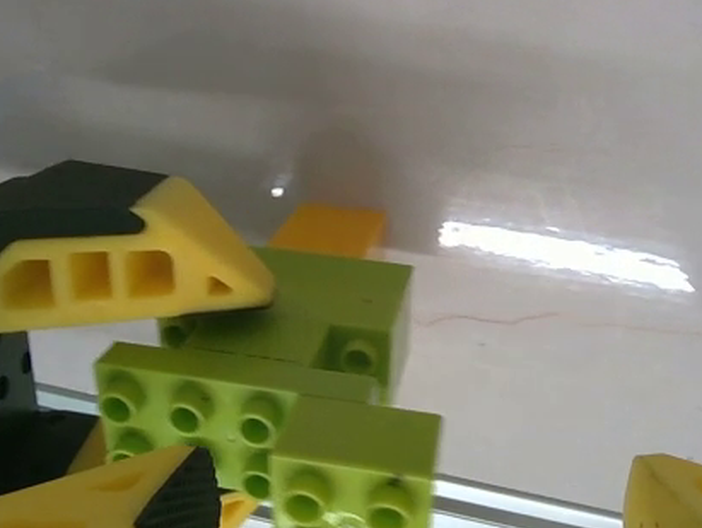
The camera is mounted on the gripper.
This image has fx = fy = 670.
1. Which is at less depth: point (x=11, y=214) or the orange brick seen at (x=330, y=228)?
Point (x=11, y=214)
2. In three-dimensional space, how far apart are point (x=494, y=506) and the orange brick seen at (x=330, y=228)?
15 centimetres
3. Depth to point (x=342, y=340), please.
17 centimetres
